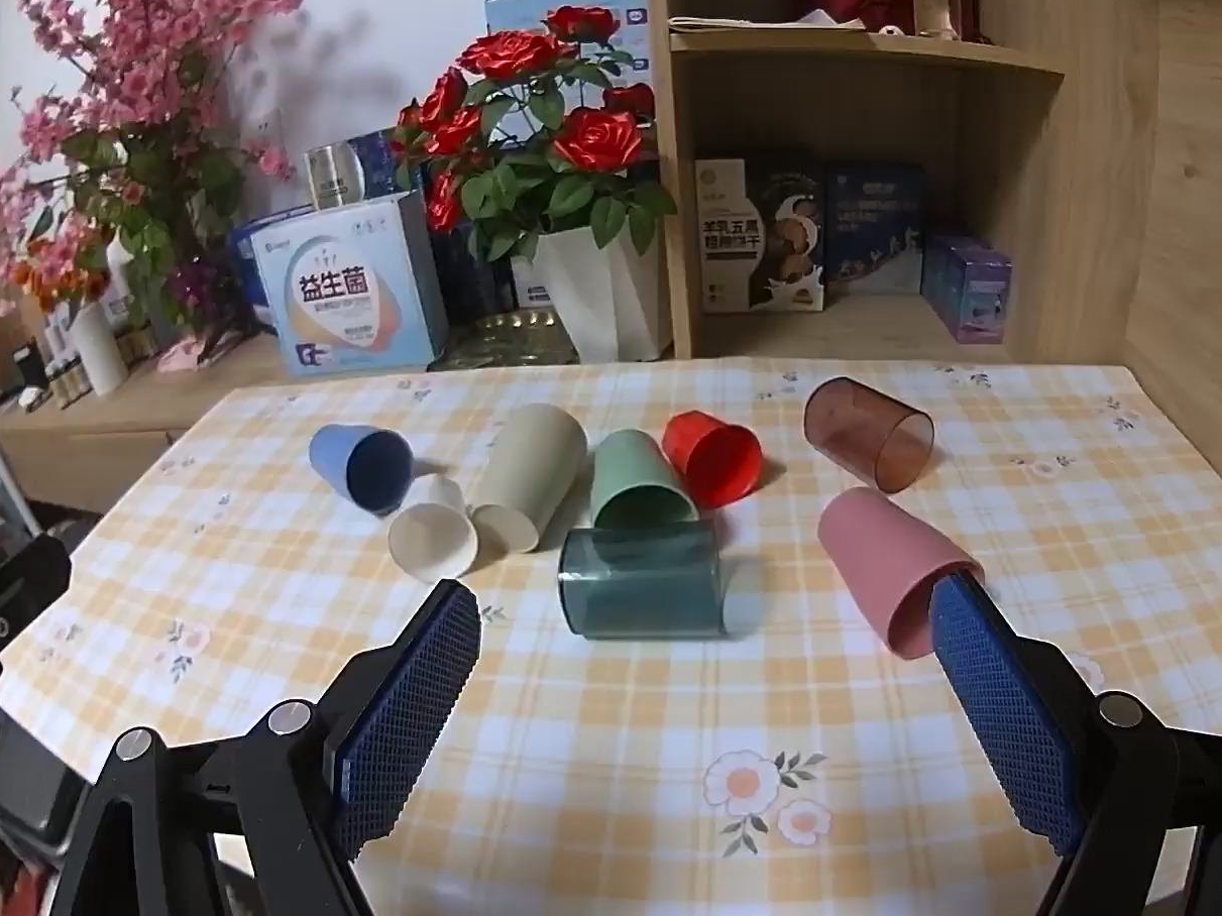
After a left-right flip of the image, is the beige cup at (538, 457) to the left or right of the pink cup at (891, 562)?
Right

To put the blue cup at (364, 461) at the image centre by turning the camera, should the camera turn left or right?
Left

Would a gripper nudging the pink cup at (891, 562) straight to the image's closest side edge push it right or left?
Right

